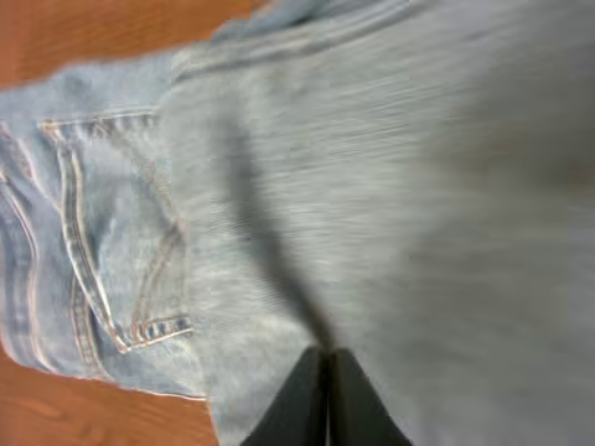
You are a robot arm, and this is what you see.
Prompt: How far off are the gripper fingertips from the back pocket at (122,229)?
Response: 188 millimeters

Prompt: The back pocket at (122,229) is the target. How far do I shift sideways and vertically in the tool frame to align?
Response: 121 millimeters to the left, 31 millimeters down

